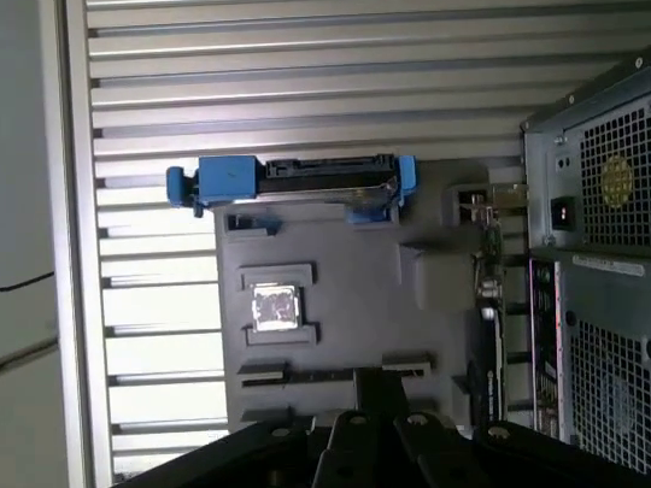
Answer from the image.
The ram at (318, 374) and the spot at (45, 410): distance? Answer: roughly 1128 millimetres
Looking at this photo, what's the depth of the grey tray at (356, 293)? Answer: roughly 370 millimetres
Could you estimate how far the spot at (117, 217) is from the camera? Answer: roughly 383 millimetres
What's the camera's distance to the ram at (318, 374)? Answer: roughly 369 millimetres
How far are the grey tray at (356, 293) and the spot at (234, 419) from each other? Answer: roughly 137 millimetres
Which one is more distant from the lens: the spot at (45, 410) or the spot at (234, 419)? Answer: the spot at (45, 410)
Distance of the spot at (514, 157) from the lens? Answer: roughly 372 millimetres
